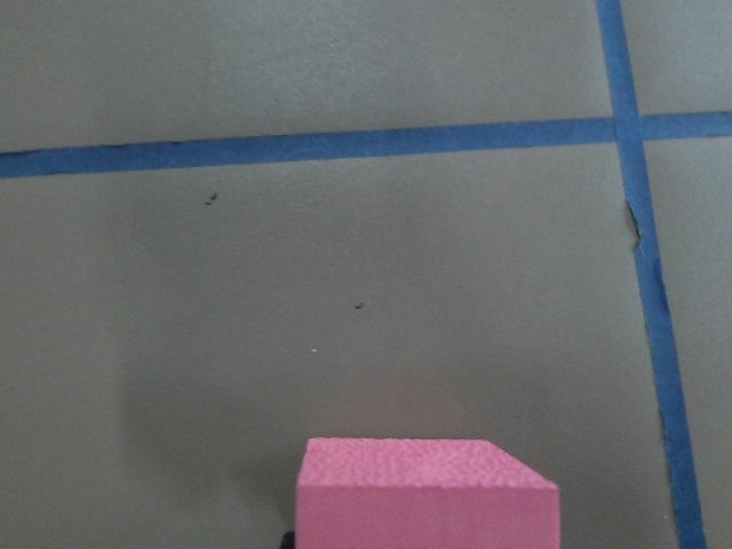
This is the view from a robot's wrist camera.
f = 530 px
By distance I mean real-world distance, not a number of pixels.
- Distance of point 195,477 relative to point 262,502?
- ~2.4 centimetres
- Point 262,502 closer than 40 centimetres to the lens? True or false?
- true
- dist point 165,70 to point 658,459?
- ~22.7 centimetres
